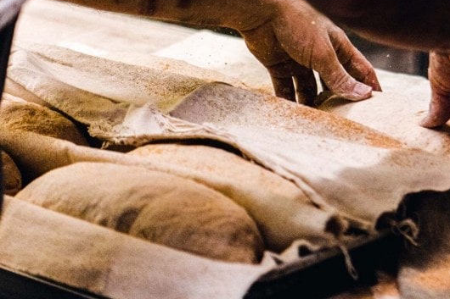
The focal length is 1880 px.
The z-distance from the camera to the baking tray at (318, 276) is 1.8 m.
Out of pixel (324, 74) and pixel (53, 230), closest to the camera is pixel (53, 230).
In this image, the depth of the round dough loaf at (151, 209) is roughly 1.9 m.
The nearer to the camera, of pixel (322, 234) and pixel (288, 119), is pixel (322, 234).
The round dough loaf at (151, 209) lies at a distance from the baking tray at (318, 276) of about 0.2 m.
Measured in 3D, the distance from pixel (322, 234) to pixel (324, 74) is 0.5 m.
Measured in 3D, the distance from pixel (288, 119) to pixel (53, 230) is 0.3 m.
